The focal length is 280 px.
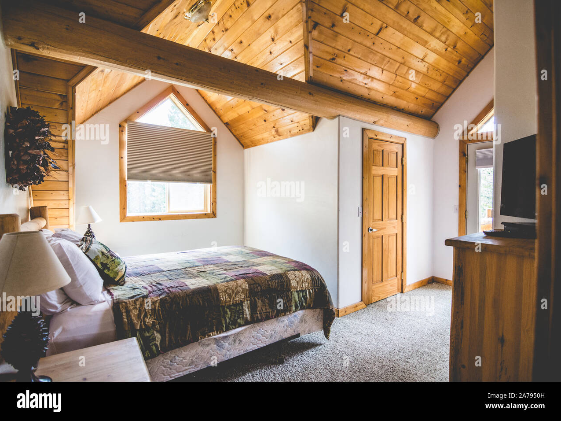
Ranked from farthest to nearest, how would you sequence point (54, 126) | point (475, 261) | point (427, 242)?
point (427, 242)
point (54, 126)
point (475, 261)

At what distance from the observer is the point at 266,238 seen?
4610 mm

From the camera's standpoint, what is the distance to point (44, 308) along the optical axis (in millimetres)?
1585

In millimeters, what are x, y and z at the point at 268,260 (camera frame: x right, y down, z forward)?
(-124, 520, 2877)

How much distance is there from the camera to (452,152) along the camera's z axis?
171 inches

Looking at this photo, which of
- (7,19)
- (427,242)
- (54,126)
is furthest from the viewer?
(427,242)

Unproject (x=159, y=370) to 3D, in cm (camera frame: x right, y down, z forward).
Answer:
(-80, 106, 183)

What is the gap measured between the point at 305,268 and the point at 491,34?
13.6ft

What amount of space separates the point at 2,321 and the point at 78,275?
0.61m

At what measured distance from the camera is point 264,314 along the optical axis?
223cm

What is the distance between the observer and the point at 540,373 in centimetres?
81

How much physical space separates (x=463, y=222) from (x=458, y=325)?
11.1 feet

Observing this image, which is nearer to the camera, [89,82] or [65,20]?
[65,20]

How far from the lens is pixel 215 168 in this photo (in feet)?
15.8

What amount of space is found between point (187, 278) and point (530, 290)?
2135 mm

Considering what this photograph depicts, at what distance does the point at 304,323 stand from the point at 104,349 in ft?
5.32

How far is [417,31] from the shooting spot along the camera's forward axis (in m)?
3.25

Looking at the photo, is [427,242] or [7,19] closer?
[7,19]

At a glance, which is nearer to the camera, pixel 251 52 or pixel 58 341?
pixel 58 341

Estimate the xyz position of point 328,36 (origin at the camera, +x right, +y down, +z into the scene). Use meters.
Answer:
(0.49, -1.77, 2.82)

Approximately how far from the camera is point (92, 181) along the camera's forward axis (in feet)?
12.5

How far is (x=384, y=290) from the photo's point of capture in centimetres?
386

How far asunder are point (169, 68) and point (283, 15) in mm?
1417
